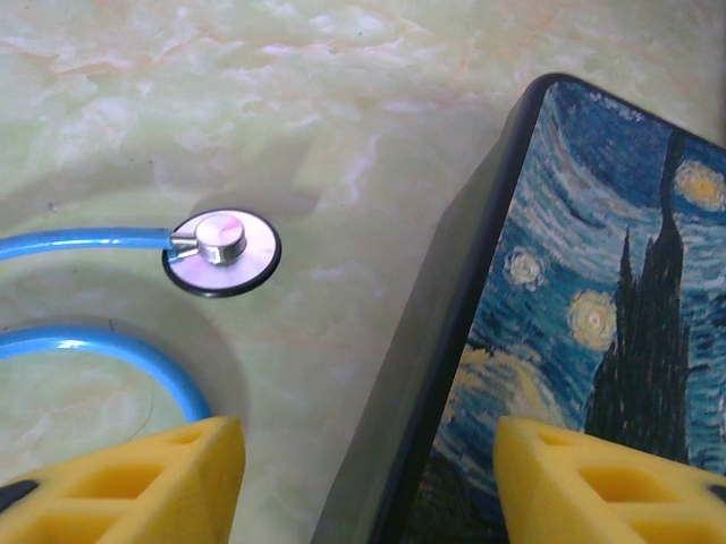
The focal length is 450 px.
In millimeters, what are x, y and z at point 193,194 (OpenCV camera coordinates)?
(-74, -34, 193)

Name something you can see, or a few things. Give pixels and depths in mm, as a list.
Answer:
- blue-tubed stethoscope (221, 252): 170 mm

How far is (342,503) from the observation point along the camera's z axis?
16.0cm

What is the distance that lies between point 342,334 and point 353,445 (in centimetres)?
4.3

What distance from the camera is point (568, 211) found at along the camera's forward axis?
0.399 feet

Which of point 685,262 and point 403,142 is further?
point 403,142

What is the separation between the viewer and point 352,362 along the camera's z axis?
7.12 inches

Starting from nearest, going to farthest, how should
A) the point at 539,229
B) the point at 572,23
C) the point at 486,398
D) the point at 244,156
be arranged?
the point at 486,398 → the point at 539,229 → the point at 244,156 → the point at 572,23

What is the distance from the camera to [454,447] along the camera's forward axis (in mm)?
93

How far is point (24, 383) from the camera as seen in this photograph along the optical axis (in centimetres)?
15.6

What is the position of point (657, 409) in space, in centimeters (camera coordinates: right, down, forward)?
(7.0, 3.3, 10.5)

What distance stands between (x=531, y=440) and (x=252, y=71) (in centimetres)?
21.2

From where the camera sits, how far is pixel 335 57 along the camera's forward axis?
9.28 inches

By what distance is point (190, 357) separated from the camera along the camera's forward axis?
0.170 m

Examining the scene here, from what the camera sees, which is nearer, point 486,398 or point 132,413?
point 486,398

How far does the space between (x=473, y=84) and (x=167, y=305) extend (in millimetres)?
196

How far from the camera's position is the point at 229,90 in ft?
0.709

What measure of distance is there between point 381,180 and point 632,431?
0.148 m
